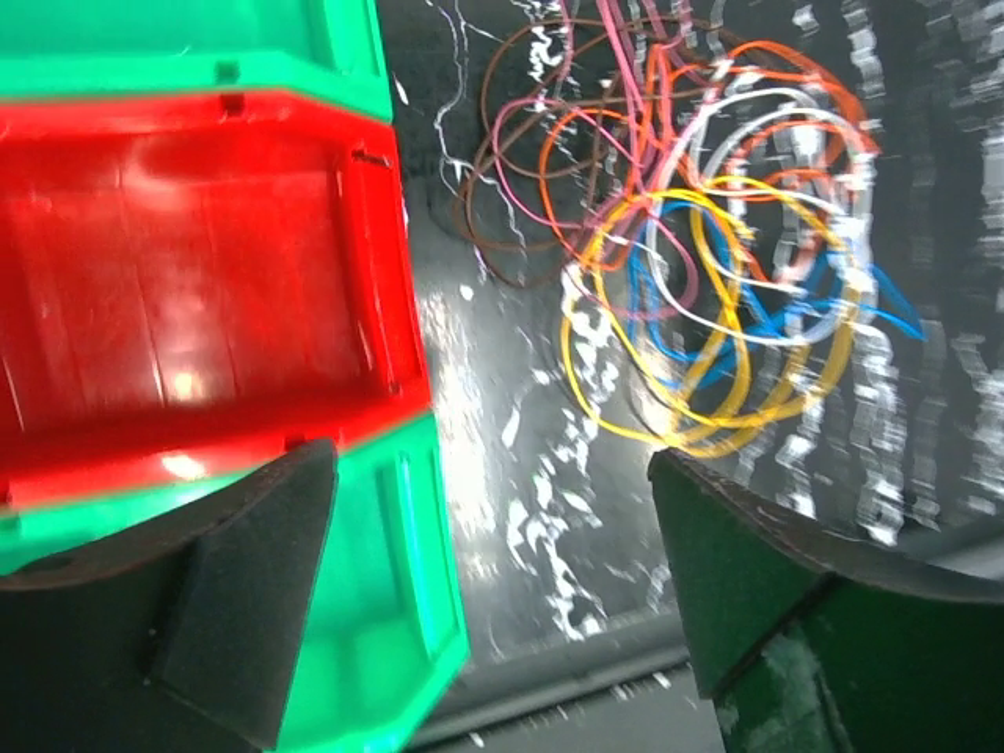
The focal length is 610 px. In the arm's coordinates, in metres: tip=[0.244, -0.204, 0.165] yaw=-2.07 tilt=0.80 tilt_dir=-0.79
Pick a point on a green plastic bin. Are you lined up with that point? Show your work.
Green plastic bin: pixel (385, 639)
Spot straight below the gripper: (423, 400)
Gap right in the image ≈ -0.015 m
Gap up in the image ≈ -0.119 m
Image right, in the arm's axes = (cos(yaw), sin(yaw)) = (cos(-2.07), sin(-2.07)) = (-0.479, -0.878)
Image up, in the arm's axes = (-sin(yaw), cos(yaw)) = (0.878, -0.479)
Move = gap right · image right + gap up · image up = -0.015 · (-0.479, -0.878) + (-0.119) · (0.878, -0.479) = (-0.097, 0.070) m
New position = tip + move = (0.244, -0.204) + (-0.097, 0.070) = (0.147, -0.134) m
Length of the move = √((-0.097)² + 0.070²) = 0.120 m
Lined up (within 0.02 m)? 0.120 ≥ 0.02, so no
